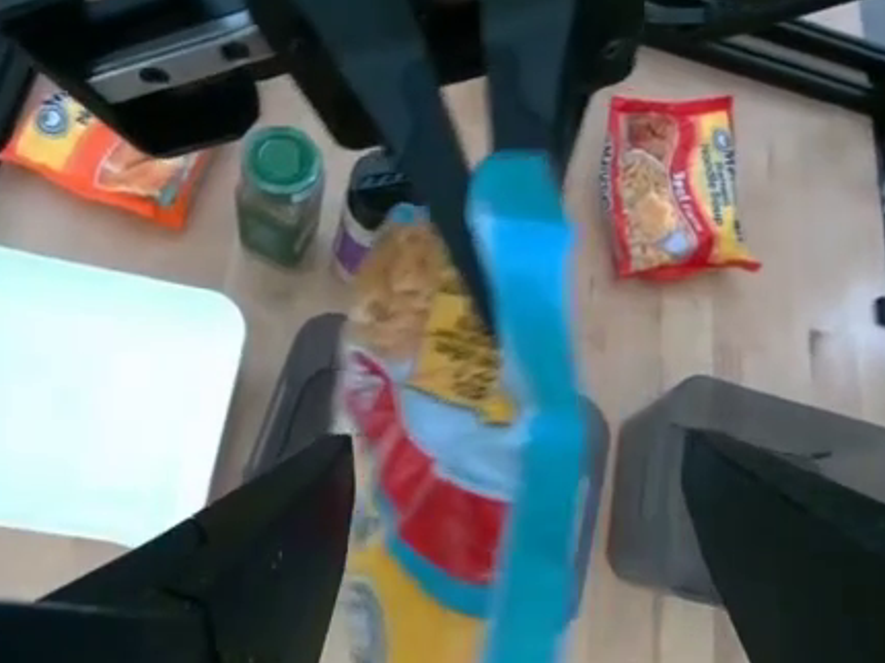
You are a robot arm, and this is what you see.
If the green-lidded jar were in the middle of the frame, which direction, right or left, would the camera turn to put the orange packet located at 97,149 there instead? left
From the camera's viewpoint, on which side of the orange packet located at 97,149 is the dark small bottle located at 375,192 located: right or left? right
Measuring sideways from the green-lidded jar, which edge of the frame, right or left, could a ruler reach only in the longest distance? right
